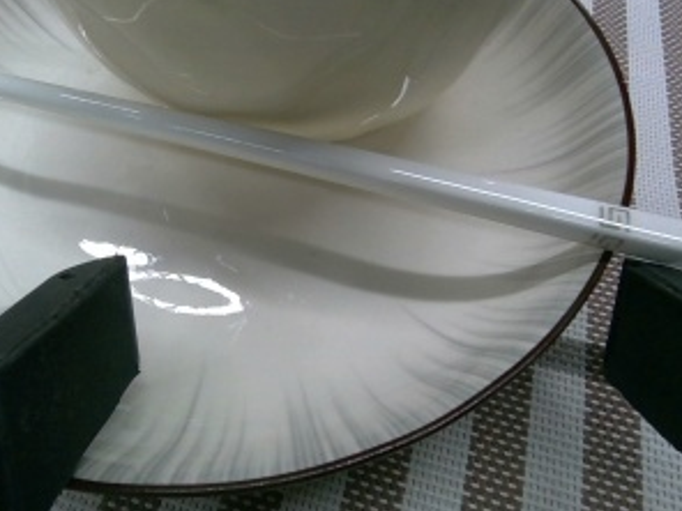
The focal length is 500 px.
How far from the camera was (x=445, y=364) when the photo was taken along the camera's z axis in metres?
0.091

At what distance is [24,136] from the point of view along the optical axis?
0.132 meters

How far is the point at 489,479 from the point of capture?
10.0cm

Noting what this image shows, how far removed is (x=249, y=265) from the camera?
116 millimetres

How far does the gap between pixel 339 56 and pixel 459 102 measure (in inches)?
2.62

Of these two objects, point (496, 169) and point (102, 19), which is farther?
point (496, 169)

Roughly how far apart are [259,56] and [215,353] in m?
0.059

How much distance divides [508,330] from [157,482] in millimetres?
62

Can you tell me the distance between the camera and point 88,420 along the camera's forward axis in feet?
0.235

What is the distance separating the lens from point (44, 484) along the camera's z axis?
0.062m

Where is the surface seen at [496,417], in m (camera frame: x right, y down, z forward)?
(0.033, 0.034, 0.106)

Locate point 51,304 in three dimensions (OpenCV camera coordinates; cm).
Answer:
(-4.0, 0.7, 6.8)

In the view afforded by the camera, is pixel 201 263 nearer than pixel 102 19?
No

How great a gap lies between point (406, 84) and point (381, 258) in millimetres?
40

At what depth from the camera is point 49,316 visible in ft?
0.213

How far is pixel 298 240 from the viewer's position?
0.119 meters

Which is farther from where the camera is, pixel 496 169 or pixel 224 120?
pixel 496 169

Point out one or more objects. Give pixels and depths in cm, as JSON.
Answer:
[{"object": "bowl", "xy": [254, 42], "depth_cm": 7.7}, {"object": "white chopstick", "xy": [321, 162], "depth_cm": 9.5}, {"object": "plate", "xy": [217, 413], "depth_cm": 9.3}]
